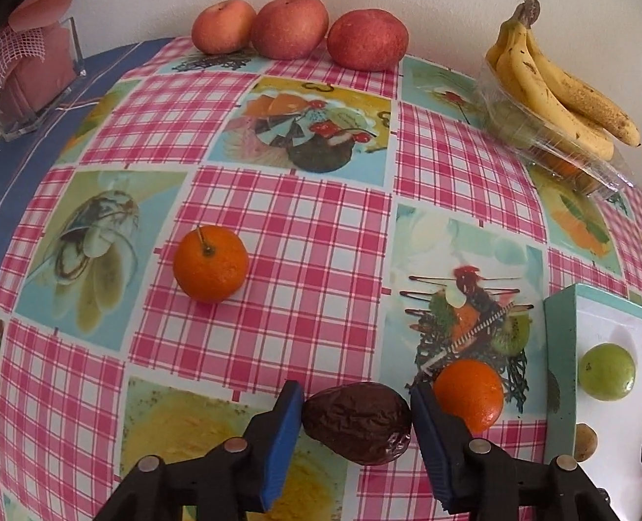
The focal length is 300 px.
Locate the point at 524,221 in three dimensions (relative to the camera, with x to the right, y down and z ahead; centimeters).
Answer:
(14.5, -3.5, 18.2)

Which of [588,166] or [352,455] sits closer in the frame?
[352,455]

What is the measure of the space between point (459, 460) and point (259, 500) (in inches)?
2.15

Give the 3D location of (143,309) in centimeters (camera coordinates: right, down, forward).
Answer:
(-9.4, 2.2, 13.7)

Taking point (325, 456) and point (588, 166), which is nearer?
point (325, 456)

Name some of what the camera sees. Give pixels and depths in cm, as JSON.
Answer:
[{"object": "dark wrinkled date", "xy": [356, 425], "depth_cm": 9.8}, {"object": "orange", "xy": [469, 395], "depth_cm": 10.5}]

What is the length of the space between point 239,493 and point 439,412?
68 millimetres

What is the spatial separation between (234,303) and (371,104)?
0.619 ft

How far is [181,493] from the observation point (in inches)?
2.25

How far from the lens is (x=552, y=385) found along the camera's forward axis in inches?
5.05

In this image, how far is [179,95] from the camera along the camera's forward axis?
0.212 meters

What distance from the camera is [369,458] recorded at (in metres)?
0.096

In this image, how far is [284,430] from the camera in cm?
8.3

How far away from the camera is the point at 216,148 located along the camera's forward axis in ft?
0.605

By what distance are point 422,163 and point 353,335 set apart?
12.9 centimetres

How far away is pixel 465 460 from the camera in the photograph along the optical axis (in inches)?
2.43

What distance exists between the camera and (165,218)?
161mm

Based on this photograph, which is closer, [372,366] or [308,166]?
[372,366]
